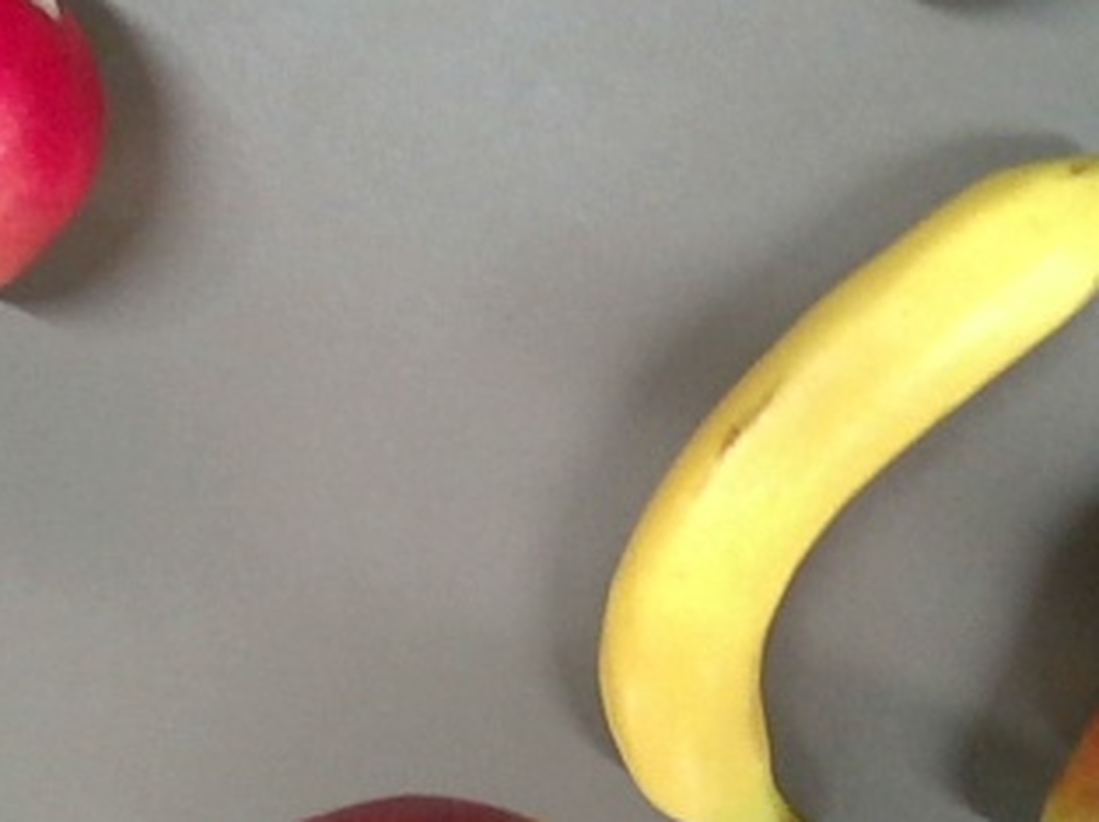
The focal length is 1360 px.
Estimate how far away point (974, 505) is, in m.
0.336
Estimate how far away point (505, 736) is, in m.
0.368
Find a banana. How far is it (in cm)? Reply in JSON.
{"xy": [1023, 246], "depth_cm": 28.4}
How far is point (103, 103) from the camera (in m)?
0.309
